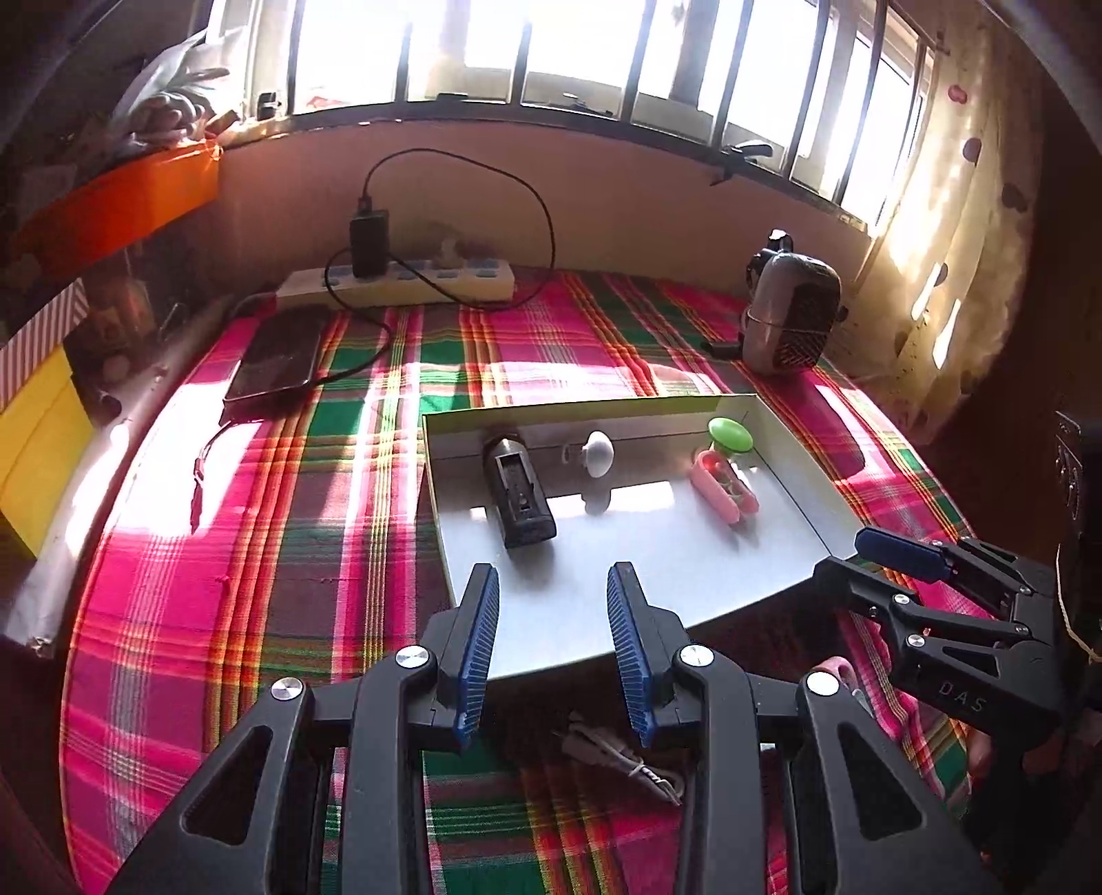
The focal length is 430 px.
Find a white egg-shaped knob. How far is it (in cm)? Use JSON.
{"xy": [598, 451], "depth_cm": 24.5}
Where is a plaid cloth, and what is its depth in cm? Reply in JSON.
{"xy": [311, 570], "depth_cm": 18.6}
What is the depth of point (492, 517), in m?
0.23
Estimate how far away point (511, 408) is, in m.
0.24
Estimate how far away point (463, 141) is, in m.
0.39
